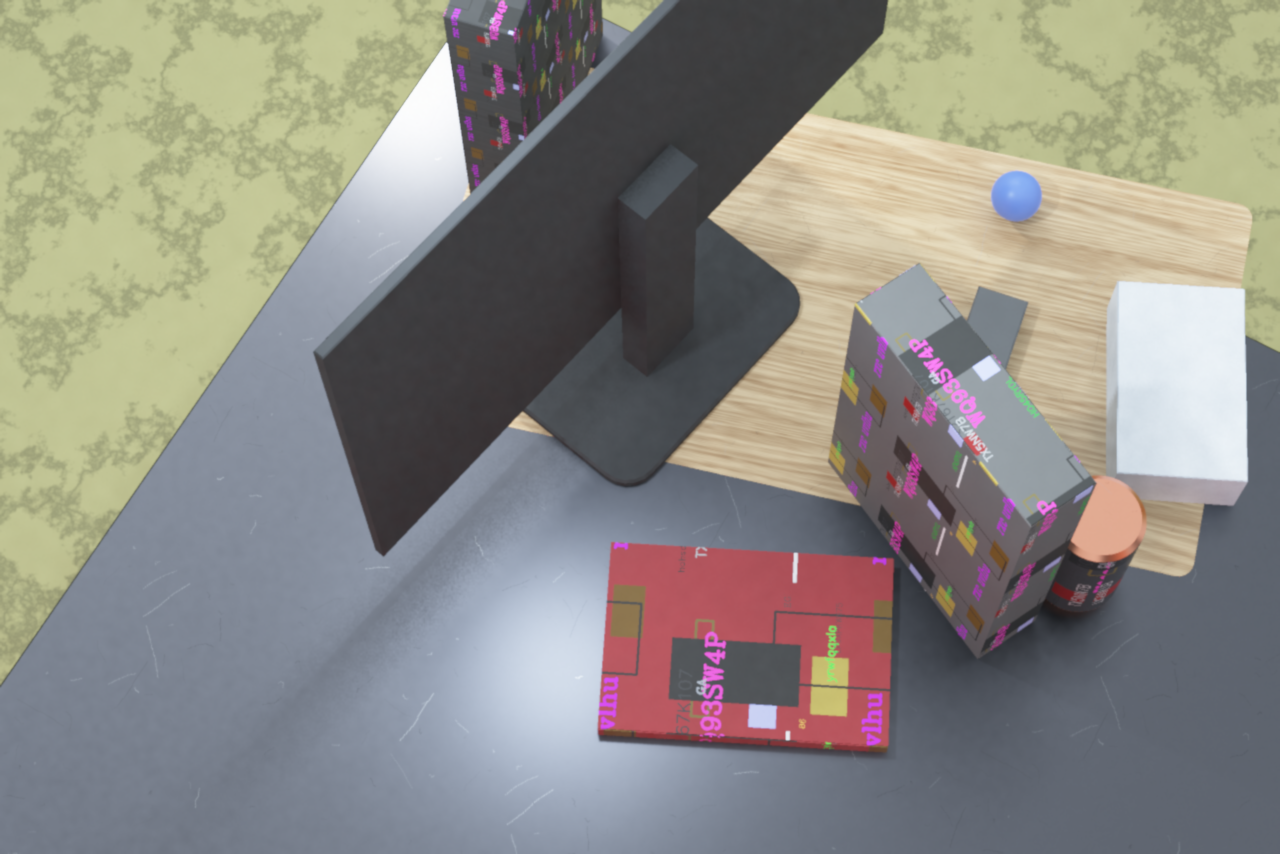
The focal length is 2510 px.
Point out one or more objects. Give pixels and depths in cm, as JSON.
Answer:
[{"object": "book", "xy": [747, 647], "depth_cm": 186.5}]

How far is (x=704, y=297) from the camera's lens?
6.491 ft

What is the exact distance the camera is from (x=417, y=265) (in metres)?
1.503

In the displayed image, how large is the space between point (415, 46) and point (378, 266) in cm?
93.1

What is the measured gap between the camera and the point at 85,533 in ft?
8.722

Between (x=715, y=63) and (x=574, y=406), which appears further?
(x=574, y=406)

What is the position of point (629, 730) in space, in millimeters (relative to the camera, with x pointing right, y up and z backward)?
(-8, -223, -1843)

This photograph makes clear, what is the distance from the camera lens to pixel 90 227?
279.5 cm

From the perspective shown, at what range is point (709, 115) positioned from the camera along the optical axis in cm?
175.7

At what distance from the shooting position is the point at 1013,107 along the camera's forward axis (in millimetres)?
2844

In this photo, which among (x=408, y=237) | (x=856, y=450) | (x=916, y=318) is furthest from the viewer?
(x=408, y=237)

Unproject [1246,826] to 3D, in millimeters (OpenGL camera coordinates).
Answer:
(441, -290, -1827)

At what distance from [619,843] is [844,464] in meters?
0.331

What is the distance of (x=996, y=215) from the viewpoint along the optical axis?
2.015 m

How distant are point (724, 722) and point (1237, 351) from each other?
1.587 ft

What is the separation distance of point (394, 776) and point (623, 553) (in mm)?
238

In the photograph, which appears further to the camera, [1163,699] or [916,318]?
[1163,699]

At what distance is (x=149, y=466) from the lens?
8.815 feet
